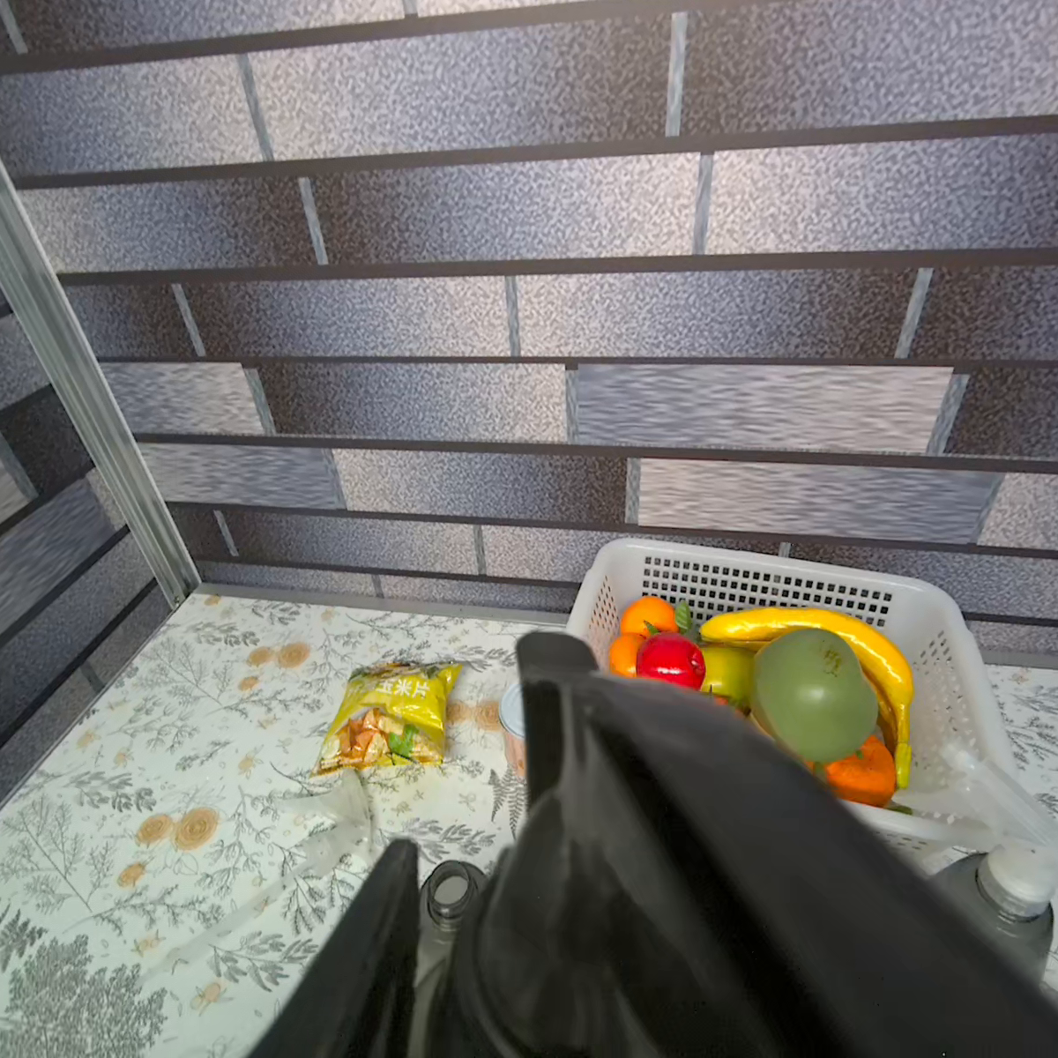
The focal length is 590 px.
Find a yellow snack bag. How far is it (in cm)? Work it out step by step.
Position in the image: (390, 721)
Edges: (384, 664), (393, 765)
Size in the image = √((393 − 384)² + (765 − 664)²) = 101 px
Actual size ≈ 9.9 cm
Distance from the camera = focal length × actual size / size in the image = 590 × 9.9 / 101 = 57.8 cm
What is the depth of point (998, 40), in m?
0.414
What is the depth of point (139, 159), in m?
0.556
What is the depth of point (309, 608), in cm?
78.1
